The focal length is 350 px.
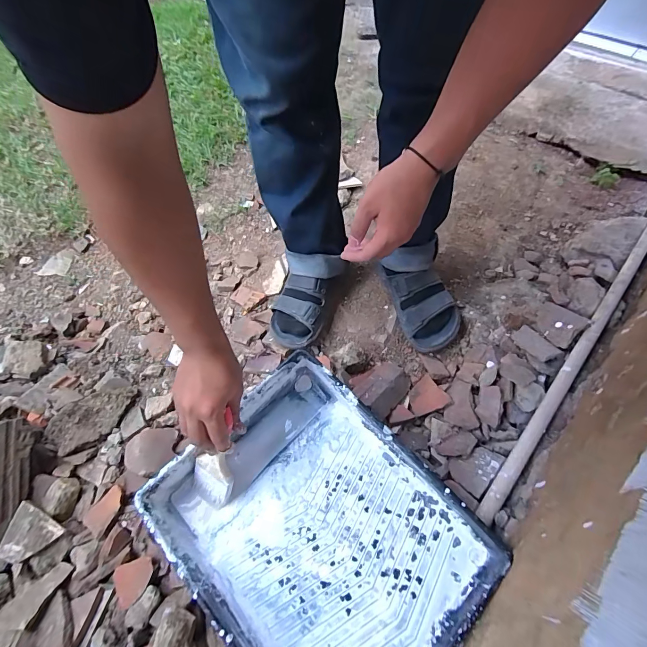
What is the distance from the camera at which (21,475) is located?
1.602 feet

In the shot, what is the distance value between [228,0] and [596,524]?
0.636 m

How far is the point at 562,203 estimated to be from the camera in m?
0.889

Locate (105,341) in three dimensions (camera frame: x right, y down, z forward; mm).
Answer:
(-443, 36, 708)

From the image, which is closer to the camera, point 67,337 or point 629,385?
point 629,385

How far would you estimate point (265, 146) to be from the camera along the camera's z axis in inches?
20.82

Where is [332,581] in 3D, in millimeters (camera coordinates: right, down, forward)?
(10, 304, 410)

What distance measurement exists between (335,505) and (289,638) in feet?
0.460

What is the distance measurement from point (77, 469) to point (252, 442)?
267mm

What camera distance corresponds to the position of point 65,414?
0.542 m

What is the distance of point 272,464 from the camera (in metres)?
0.494

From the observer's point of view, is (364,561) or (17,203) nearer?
(364,561)

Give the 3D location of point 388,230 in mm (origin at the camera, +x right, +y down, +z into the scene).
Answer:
(66, -95, 353)

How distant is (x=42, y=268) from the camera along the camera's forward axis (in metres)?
0.874

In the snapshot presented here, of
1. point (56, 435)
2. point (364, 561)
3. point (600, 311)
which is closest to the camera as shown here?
point (364, 561)

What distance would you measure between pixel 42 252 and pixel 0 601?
2.523 feet

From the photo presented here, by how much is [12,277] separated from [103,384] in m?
0.526

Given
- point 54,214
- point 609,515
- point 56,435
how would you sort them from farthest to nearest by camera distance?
point 54,214 → point 56,435 → point 609,515

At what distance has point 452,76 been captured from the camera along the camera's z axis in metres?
0.317

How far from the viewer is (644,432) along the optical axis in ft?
1.070

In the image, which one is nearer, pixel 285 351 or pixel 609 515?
pixel 609 515

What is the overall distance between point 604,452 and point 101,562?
0.601m

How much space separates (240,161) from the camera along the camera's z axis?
1024 millimetres
